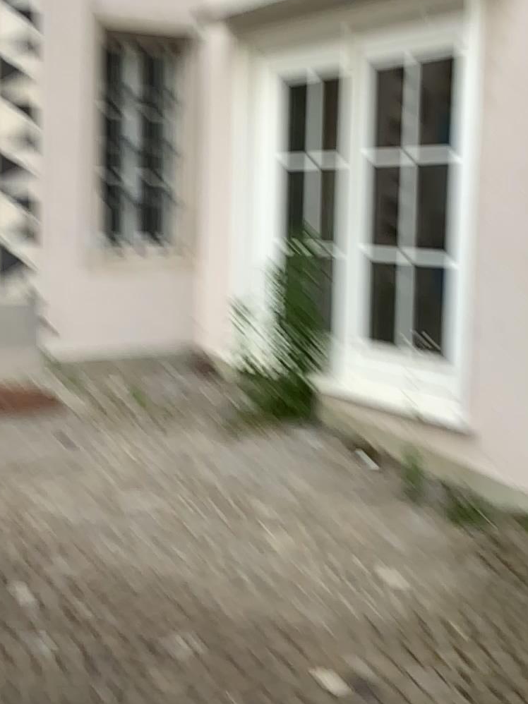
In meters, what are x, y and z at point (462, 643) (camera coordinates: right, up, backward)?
(0.60, -0.89, -3.55)

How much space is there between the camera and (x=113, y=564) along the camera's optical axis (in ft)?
12.8

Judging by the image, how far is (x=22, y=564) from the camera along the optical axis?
382 centimetres

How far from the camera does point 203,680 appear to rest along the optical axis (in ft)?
10.4

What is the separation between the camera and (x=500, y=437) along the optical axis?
482 centimetres

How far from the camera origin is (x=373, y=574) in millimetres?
3996

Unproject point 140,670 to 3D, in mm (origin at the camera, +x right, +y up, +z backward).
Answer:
(-348, -889, -3195)

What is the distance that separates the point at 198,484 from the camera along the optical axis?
4.75 meters

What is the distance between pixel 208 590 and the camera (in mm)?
3746

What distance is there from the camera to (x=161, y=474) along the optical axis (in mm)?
4851

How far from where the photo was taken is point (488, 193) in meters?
4.74
